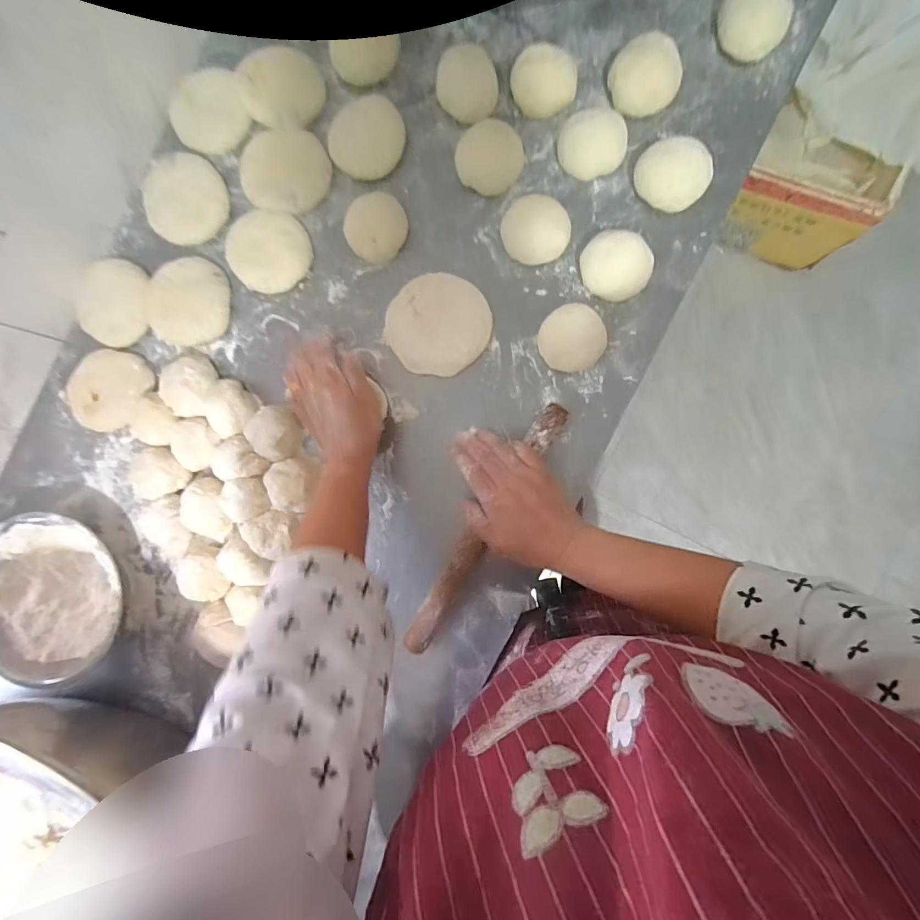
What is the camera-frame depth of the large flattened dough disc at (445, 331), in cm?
46.2
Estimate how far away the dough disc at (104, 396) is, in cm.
48.3
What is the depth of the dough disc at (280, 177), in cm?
47.0
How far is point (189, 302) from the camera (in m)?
0.455
